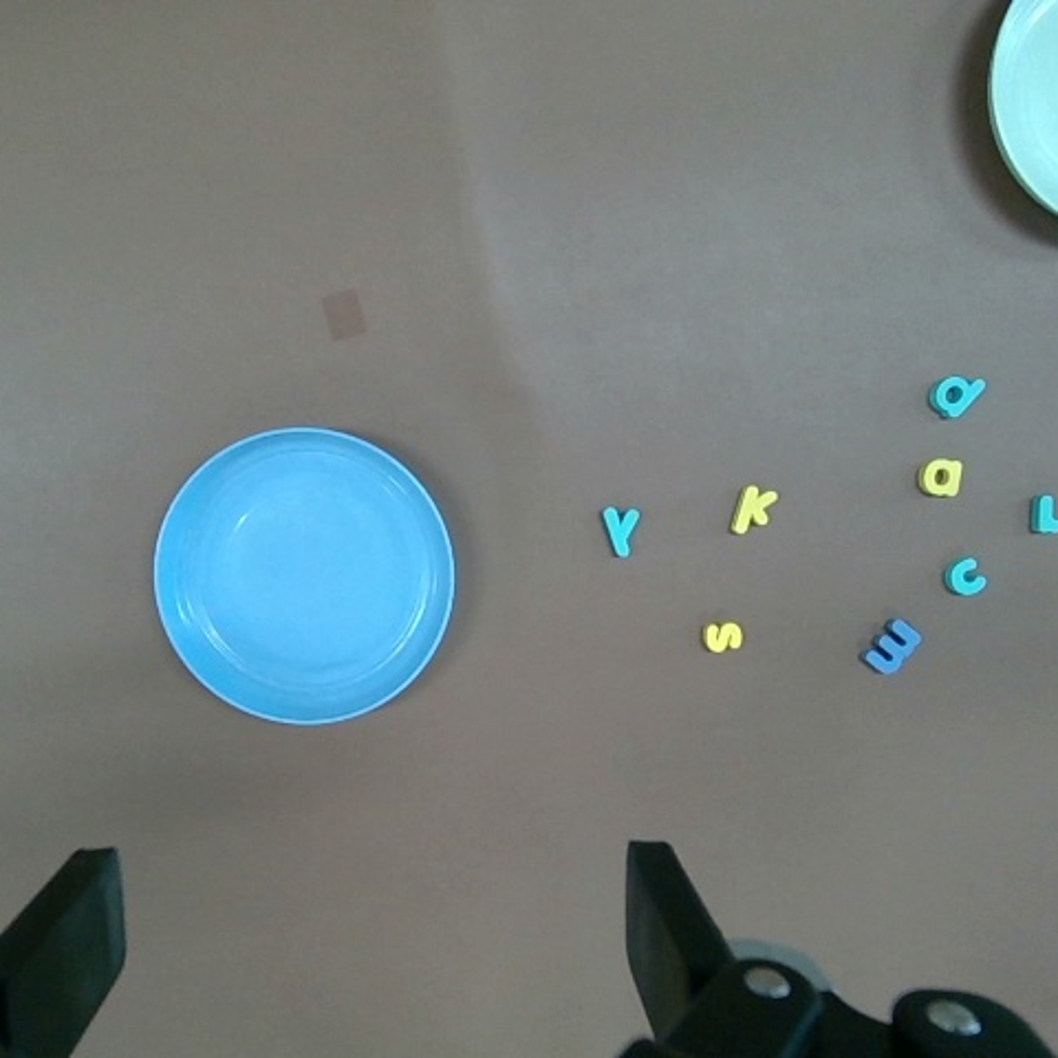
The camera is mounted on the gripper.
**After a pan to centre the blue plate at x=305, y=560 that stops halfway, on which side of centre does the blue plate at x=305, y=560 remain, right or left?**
Left.

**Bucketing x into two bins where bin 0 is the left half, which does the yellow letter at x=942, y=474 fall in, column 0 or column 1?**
Column 1.

